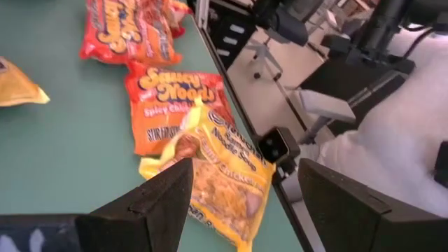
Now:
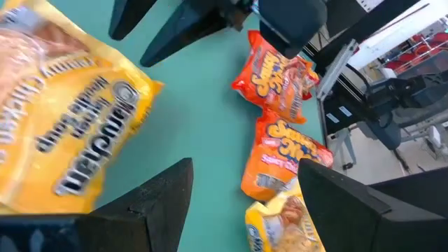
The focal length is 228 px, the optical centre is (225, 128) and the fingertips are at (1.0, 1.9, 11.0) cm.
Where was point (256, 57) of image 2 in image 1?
[94, 12]
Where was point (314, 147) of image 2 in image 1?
[197, 79]
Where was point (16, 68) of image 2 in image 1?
out of view
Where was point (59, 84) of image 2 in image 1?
out of view
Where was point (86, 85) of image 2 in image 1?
out of view
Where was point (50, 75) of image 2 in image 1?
out of view
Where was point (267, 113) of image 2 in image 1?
[134, 67]
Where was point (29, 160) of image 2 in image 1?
out of view
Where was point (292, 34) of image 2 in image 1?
out of view
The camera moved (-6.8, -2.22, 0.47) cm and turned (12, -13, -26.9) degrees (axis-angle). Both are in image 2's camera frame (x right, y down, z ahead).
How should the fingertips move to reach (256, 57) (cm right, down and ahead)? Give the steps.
In image 1: (94, 12)
Lens distortion: small
Corrected for the turn = (94, 12) rotated by (-12, 13, 26.9) degrees = (207, 44)
Disparity in x = 207 - 256 = -49 px
Pixels from centre = 207 - 225 = -18 px
Depth = (focal length * move right - pixels from centre * move ahead) / disparity = (228 * (-6.8) - (-18) * 0.47) / (-49) = (-1550.4 - (-8.46)) / (-49) = -1541.94 / (-49) = 31.5 cm
Right of the camera = (x - centre x) * depth / focal length = (256 - 225) * 31.5 / 228 = 4.3 cm
Down from the camera = (y - centre y) * depth / focal length = (57 - 128) * 31.5 / 228 = -9.8 cm
Offset = (right, down, depth) - fingertips = (4.3, -9.8, 31.5) - (1.0, 1.9, 11.0) = (3.3, -11.7, 20.5) cm
If I closed now, would that point be between the fingertips? no
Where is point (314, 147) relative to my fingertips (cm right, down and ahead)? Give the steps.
In image 1: (197, 79)
Lens distortion: small
Corrected for the turn = (197, 79) rotated by (-12, 13, 26.9) degrees = (261, 131)
Disparity in x = 261 - 314 = -53 px
Pixels from centre = 261 - 225 = 36 px
Depth = (focal length * move right - pixels from centre * move ahead) / disparity = (228 * (-6.8) - 36 * 0.47) / (-53) = (-1550.4 - 16.92) / (-53) = -1567.32 / (-53) = 29.6 cm
Right of the camera = (x - centre x) * depth / focal length = (314 - 225) * 29.6 / 228 = 11.6 cm
Down from the camera = (y - centre y) * depth / focal length = (147 - 128) * 29.6 / 228 = 2.5 cm
Offset = (right, down, depth) - fingertips = (11.6, 2.5, 29.6) - (1.0, 1.9, 11.0) = (10.6, 0.6, 18.6) cm
If I closed now, would that point be between the fingertips? no
